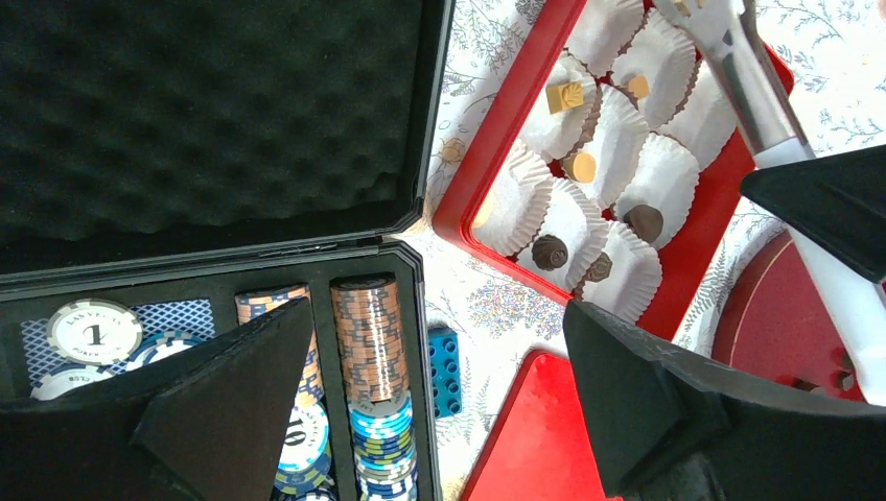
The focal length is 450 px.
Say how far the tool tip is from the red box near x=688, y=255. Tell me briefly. approx 30.0 cm
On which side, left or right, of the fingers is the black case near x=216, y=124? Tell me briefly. From what I can see, left.
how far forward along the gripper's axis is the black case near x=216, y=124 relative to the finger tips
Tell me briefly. 9.8 cm in the pointing direction.
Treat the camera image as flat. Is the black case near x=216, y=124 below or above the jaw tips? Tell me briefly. The black case near x=216, y=124 appears above the jaw tips in the camera image.
